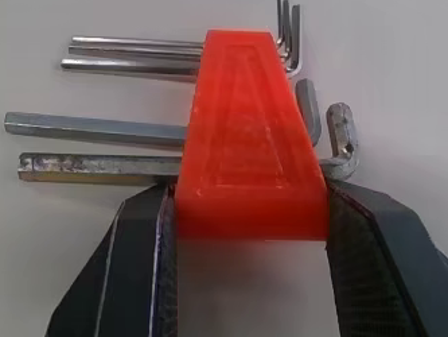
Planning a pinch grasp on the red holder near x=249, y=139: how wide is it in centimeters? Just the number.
2.2
